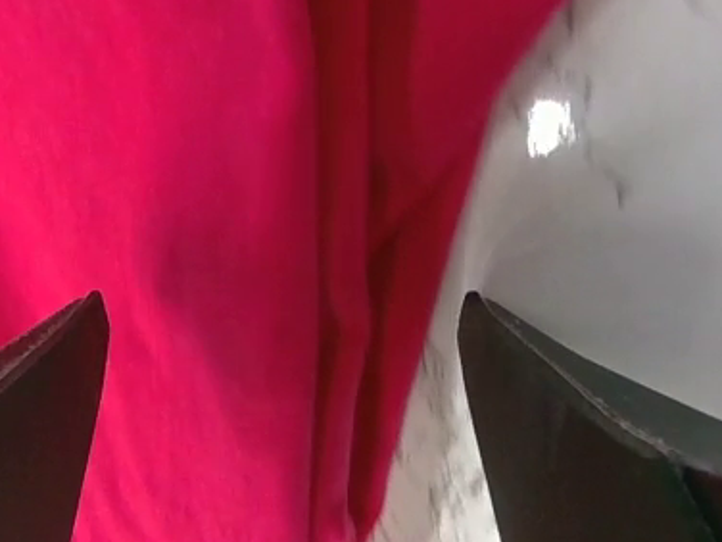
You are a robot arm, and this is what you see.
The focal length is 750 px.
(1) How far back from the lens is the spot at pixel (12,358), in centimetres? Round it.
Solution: 11
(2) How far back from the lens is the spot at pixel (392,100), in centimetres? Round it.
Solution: 13
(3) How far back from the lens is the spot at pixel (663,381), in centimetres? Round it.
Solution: 14
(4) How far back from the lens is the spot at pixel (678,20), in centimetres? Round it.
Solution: 12
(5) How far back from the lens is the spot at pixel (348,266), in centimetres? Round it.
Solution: 14
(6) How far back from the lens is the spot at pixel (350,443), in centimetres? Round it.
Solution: 16
